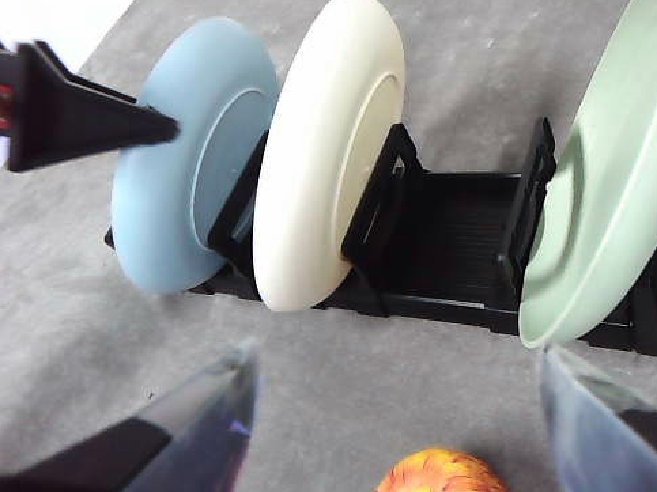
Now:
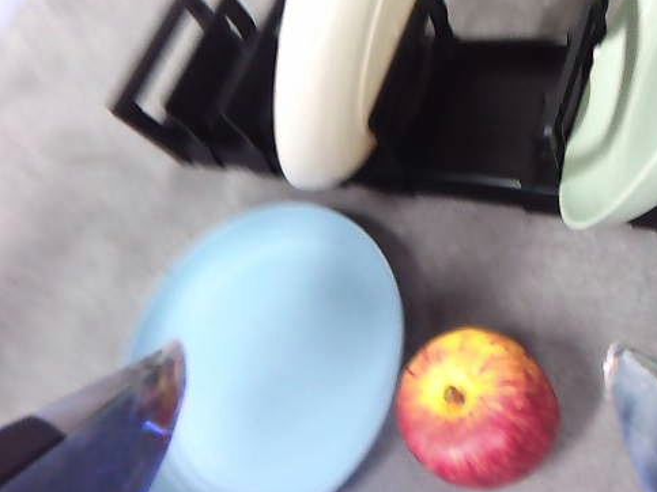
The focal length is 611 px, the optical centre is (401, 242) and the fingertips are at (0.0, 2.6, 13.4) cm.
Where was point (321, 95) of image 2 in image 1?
[294, 229]
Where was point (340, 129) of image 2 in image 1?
[313, 257]
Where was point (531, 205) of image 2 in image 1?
[495, 324]
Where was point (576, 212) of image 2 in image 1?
[531, 331]
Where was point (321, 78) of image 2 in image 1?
[294, 214]
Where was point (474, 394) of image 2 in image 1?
out of view
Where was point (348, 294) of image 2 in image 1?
[326, 415]
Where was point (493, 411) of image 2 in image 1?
out of view
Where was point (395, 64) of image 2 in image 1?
[366, 198]
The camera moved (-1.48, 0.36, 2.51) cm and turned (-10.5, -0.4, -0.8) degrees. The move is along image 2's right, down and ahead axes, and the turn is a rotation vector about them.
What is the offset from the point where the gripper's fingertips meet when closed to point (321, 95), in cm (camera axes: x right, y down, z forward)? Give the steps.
In image 1: (294, 229)
Lens distortion: small
Without the rotation = (294, 229) rotated by (10.5, 0.4, 0.8) degrees = (297, 114)
Disparity in x = 297 − 321 = -24 px
Pixels from centre = 297 − 401 = -104 px
Depth = (focal length × move right − pixels from centre × move ahead) / disparity = (611 × (-1.48) − (-104) × 2.51) / (-24) = (-904.28 − (-261.04)) / (-24) = -643.24 / (-24) = 26.8 cm
Right of the camera = (x − centre x) × depth / focal length = (321 − 401) × 26.8 / 611 = -3.5 cm
Down from the camera = (y − centre y) × depth / focal length = (95 − 242) × 26.8 / 611 = -6.4 cm
Offset = (right, down, depth) − fingertips = (-3.5, -6.4, 26.8) − (0.0, 2.6, 13.4) = (-3.5, -9.0, 13.4) cm
Between the fingers? no
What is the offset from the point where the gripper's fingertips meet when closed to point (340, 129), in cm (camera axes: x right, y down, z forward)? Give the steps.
In image 1: (313, 257)
Lens distortion: small
Without the rotation = (313, 257) rotated by (10.5, 0.4, 0.8) degrees = (317, 143)
Disparity in x = 317 − 340 = -23 px
Pixels from centre = 317 − 401 = -84 px
Depth = (focal length × move right − pixels from centre × move ahead) / disparity = (611 × (-1.48) − (-84) × 2.51) / (-23) = (-904.28 − (-210.84)) / (-23) = -693.44 / (-23) = 30.1 cm
Right of the camera = (x − centre x) × depth / focal length = (340 − 401) × 30.1 / 611 = -3.0 cm
Down from the camera = (y − centre y) × depth / focal length = (129 − 242) × 30.1 / 611 = -5.6 cm
Offset = (right, down, depth) − fingertips = (-3.0, -5.6, 30.1) − (0.0, 2.6, 13.4) = (-3.0, -8.2, 16.7) cm
Between the fingers? no
